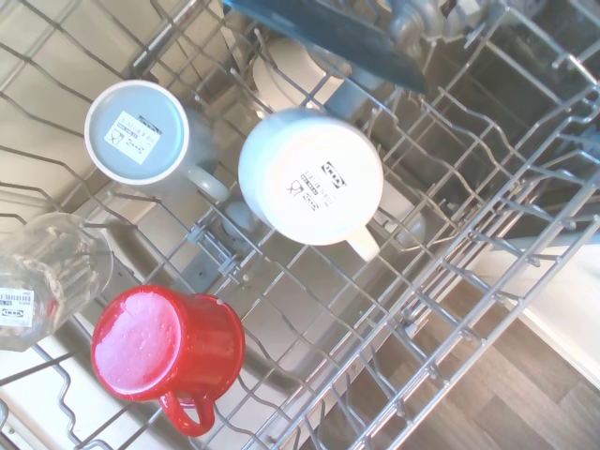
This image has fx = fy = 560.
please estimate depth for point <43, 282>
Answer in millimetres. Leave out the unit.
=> 393
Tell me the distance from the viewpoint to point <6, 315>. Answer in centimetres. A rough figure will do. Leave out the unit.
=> 37
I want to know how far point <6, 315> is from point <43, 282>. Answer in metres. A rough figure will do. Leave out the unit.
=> 0.03
